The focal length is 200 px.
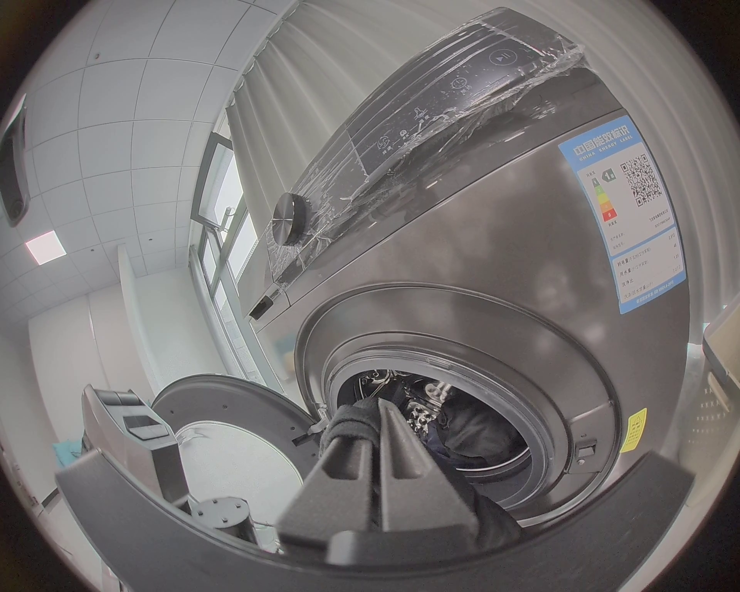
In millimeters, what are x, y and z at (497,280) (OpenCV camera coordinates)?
(84, -10, 120)

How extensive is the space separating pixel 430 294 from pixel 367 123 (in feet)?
0.50

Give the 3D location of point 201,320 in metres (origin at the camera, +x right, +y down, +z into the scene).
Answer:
(-2.768, 0.418, 2.664)

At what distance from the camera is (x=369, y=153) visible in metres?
0.14

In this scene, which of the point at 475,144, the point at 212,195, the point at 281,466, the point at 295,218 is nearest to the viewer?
the point at 475,144

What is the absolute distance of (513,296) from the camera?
11.6cm

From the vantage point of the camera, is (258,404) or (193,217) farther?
(193,217)

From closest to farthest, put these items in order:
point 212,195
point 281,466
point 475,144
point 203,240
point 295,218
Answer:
point 475,144
point 295,218
point 281,466
point 212,195
point 203,240

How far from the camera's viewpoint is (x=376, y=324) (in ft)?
0.66

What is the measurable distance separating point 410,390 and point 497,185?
0.60 meters

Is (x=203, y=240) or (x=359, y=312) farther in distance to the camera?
(x=203, y=240)

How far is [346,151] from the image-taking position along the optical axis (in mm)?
155

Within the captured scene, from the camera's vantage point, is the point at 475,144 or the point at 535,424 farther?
the point at 535,424

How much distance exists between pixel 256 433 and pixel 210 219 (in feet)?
9.79

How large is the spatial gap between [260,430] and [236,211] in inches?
88.37

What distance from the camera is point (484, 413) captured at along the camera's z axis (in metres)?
0.30

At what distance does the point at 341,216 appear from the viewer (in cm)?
16.8

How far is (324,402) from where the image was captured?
32.5 centimetres

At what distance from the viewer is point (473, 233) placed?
0.392 feet

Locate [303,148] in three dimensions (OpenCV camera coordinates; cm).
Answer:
(-32.7, -71.3, 80.9)

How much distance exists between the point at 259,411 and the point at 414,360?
0.30 meters

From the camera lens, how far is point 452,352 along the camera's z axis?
16.1 centimetres

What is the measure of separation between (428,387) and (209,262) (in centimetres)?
348.5
